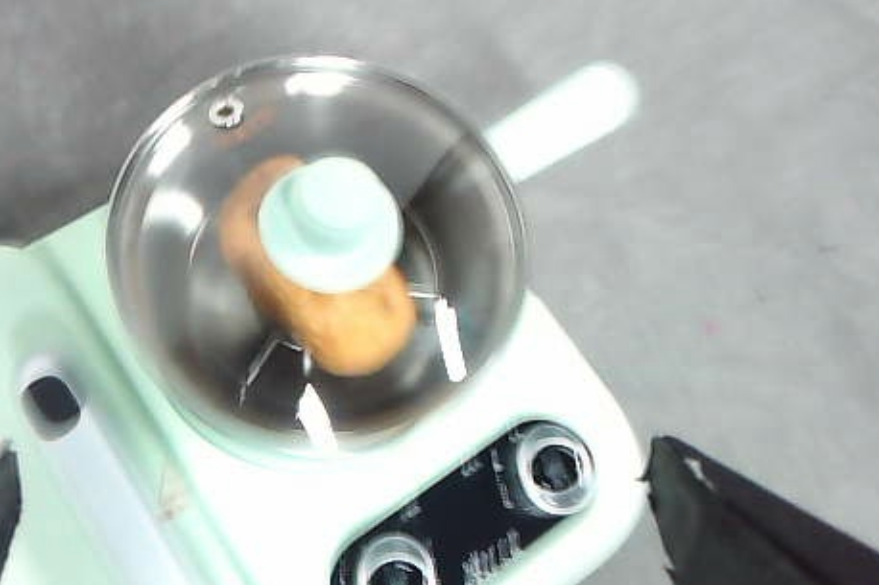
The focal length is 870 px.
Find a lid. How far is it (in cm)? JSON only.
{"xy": [315, 248], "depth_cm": 28.9}
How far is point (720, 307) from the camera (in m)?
0.48
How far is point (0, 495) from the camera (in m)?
0.12
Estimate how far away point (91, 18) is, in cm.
50.1
